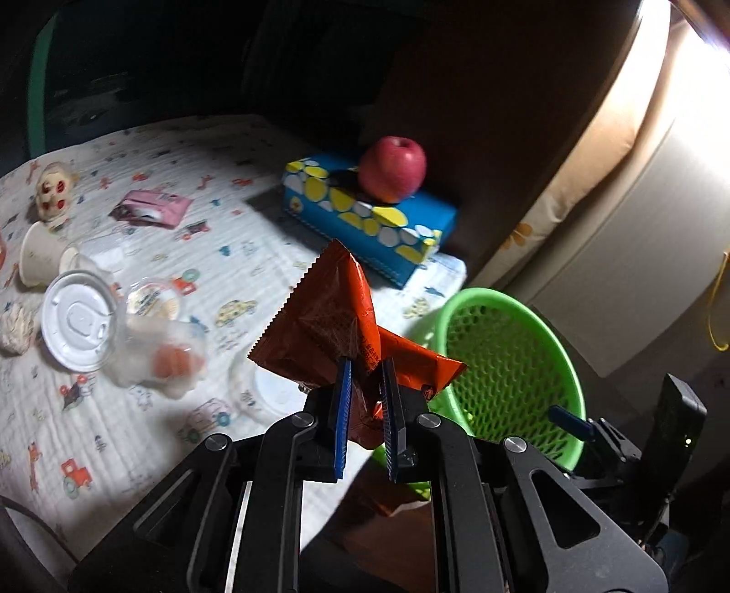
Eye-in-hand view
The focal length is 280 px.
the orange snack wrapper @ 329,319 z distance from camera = 12.8 centimeters
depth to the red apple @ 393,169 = 29.8 centimeters
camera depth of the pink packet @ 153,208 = 28.5 centimeters
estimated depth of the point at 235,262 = 31.0 centimeters
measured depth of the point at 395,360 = 13.1 centimeters
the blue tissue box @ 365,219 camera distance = 33.0 centimeters
